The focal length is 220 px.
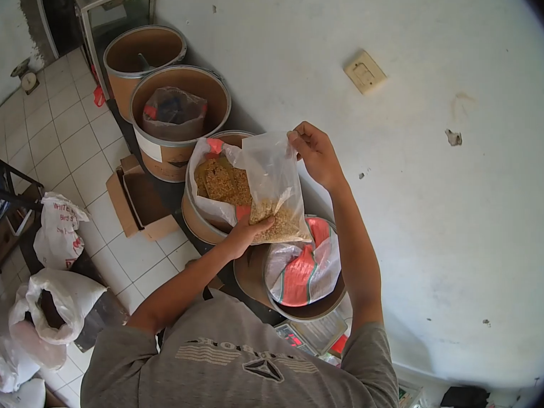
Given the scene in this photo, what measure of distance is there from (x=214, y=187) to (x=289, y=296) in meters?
0.472

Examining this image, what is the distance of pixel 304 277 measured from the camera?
0.700m

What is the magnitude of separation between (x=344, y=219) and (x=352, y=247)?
54mm

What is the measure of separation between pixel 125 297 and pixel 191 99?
4.055 ft

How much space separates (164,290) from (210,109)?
82.3 cm

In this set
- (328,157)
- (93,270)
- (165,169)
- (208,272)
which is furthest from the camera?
(93,270)

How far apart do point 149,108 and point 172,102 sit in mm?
154

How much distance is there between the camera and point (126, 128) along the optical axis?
90.9 cm

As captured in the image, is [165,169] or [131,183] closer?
[165,169]

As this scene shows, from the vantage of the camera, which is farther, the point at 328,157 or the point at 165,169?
the point at 165,169

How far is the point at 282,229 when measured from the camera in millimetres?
460

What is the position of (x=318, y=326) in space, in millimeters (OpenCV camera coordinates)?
(264, 670, 1056)

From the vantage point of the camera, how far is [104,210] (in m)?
1.073

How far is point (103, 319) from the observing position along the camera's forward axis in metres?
0.887

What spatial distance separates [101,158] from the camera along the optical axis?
117.1 cm

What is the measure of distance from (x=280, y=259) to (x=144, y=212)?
2.721 ft

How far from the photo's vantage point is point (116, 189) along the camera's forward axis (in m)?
1.063

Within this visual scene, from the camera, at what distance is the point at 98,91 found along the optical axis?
1081 mm

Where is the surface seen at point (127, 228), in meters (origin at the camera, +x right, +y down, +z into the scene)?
(-0.854, 0.147, 1.098)

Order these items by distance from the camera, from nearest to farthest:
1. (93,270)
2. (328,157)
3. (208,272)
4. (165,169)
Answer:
(328,157) → (208,272) → (165,169) → (93,270)

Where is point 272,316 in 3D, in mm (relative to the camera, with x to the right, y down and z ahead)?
(10, 585, 1038)

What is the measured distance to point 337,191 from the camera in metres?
0.346
